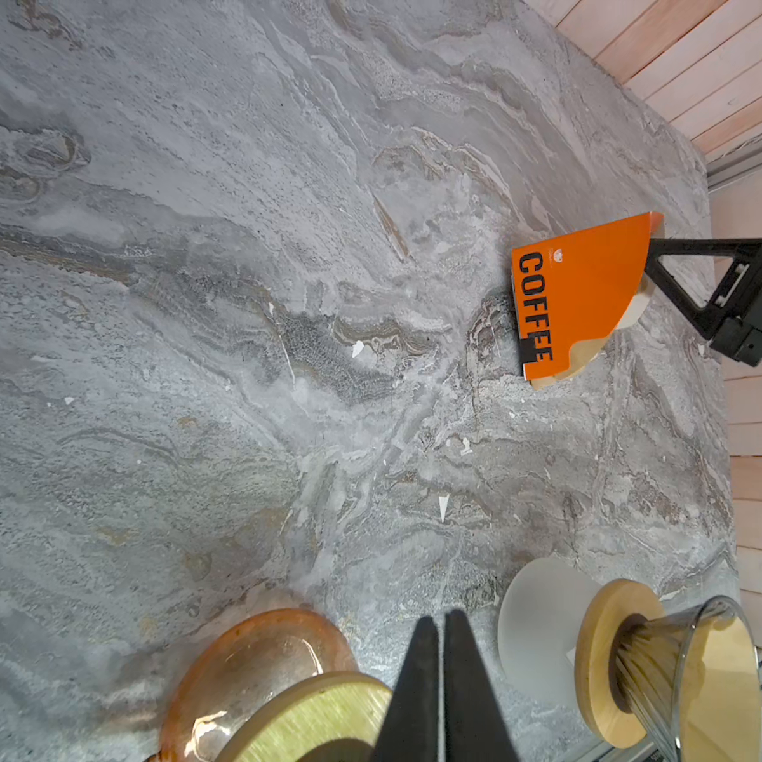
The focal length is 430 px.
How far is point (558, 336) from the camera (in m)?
0.377
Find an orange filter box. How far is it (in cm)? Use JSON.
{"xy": [576, 297], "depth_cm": 36.1}
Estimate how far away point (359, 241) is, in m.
0.315
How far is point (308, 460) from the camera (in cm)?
27.9
